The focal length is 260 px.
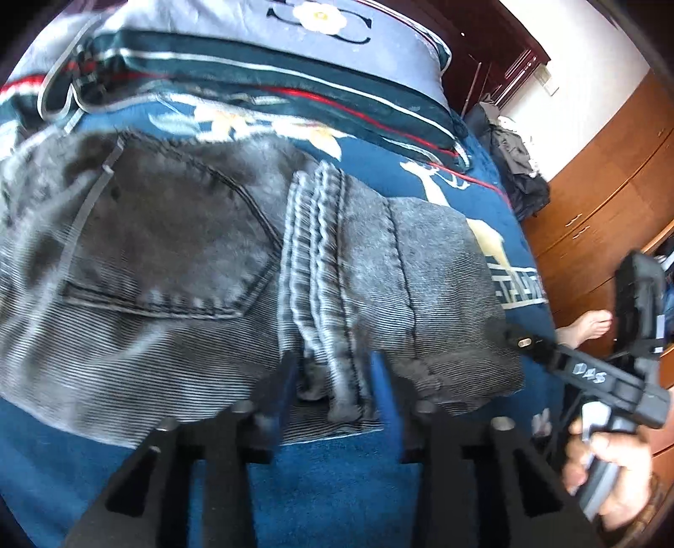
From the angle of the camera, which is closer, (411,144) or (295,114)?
(295,114)

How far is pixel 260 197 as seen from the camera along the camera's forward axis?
166 millimetres

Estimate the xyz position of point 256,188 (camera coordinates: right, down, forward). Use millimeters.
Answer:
(-55, -72, 169)

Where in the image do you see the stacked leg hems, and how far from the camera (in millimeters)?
[320,270], 144 millimeters

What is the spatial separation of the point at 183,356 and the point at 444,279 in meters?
0.172

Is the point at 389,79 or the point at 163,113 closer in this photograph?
the point at 163,113

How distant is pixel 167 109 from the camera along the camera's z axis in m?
0.185

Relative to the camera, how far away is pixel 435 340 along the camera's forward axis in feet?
0.508

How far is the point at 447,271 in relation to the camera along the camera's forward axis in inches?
7.17

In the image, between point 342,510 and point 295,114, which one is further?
point 295,114

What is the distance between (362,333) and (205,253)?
0.308ft

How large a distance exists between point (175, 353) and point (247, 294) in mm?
52

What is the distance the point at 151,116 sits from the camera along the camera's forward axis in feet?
0.574

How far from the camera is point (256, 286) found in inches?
5.47

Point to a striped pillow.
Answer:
[261,63]

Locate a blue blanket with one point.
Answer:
(329, 485)

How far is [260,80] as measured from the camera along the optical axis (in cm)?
24.1

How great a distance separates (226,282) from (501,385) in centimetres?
19.6

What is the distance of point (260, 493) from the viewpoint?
3.70 inches

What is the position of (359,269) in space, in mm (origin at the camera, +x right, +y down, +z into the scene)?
(16, -12, 158)
